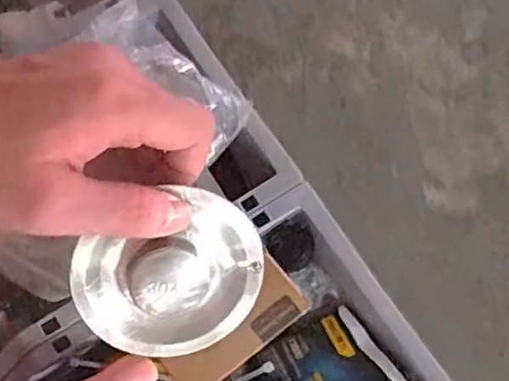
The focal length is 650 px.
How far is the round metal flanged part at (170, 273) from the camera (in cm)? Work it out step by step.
Opposite edges: (69, 272), (264, 272)
Actual span ≈ 8.7 cm
Span in the image = 264 − 69 = 195 px
Distance from the camera = focal length × actual span / span in the image = 650 × 8.7 / 195 = 29.0 cm
